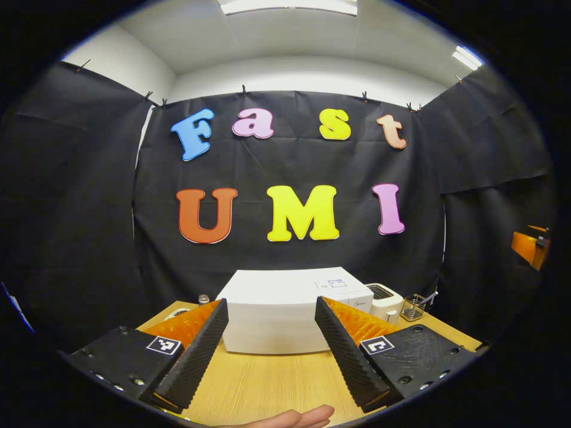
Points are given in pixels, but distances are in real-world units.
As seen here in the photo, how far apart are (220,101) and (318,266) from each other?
44.11 inches

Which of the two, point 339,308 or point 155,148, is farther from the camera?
point 155,148

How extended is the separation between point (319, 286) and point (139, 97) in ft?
4.417

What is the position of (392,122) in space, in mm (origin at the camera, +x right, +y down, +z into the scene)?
(678, -650, 922)

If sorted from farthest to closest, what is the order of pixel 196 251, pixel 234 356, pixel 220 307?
pixel 196 251, pixel 234 356, pixel 220 307

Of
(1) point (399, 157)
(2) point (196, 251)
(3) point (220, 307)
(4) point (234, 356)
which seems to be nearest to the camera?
(3) point (220, 307)

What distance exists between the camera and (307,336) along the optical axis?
379 millimetres

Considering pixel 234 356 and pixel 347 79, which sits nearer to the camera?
pixel 234 356

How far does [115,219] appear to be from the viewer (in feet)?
1.933

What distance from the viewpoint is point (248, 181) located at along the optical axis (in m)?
0.849

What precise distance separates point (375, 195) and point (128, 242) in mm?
1207

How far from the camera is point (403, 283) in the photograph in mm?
790

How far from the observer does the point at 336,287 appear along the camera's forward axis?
1.484 ft

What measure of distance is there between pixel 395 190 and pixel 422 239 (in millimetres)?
331

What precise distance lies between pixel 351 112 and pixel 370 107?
179 mm

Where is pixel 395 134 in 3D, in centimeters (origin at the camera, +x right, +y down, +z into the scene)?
(67.1, -54.4, 90.9)

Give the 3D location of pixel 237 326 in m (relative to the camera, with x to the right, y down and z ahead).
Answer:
(-0.109, 0.302, 0.364)

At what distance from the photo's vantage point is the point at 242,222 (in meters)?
0.815

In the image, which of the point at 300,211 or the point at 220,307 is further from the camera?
the point at 300,211

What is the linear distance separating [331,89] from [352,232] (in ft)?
3.268

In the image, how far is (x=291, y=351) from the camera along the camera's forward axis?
37.8cm

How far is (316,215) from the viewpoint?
2.757ft

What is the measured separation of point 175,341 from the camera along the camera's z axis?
64 millimetres
